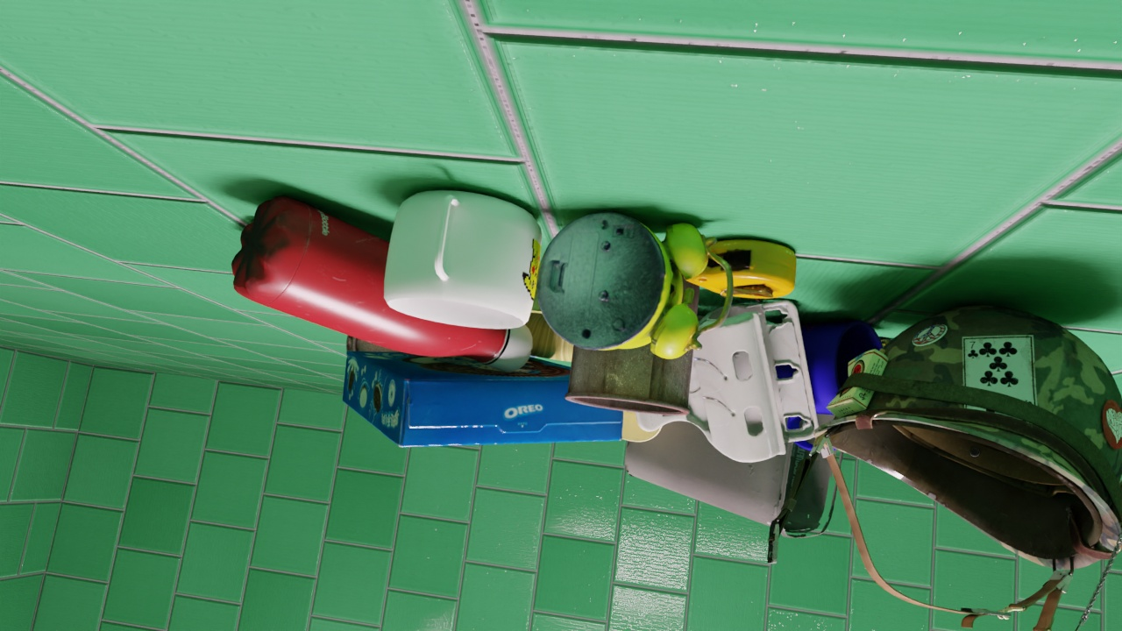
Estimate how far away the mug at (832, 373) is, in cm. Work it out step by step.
Edges: (828, 321), (828, 415)
True span: about 8.1 cm
Span in the image = 415 - 321 = 94 px
Focal length: about 800 px
Distance = focal length * true span / span in the image = 800 * 8.1 / 94 = 68.9 cm
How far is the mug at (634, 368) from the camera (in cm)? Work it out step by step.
Edges: (572, 356), (692, 356)
True span: about 9.0 cm
Span in the image = 692 - 572 = 120 px
Distance = focal length * true span / span in the image = 800 * 9.0 / 120 = 60.0 cm
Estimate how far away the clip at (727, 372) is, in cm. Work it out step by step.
Edges: (635, 415), (817, 415)
True span: about 14.9 cm
Span in the image = 817 - 635 = 182 px
Distance = focal length * true span / span in the image = 800 * 14.9 / 182 = 65.5 cm
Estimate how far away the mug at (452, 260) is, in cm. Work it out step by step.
Edges: (385, 263), (540, 261)
True span: about 9.5 cm
Span in the image = sqrt((540 - 385)^2 + (263 - 261)^2) = 155 px
Distance = focal length * true span / span in the image = 800 * 9.5 / 155 = 49.0 cm
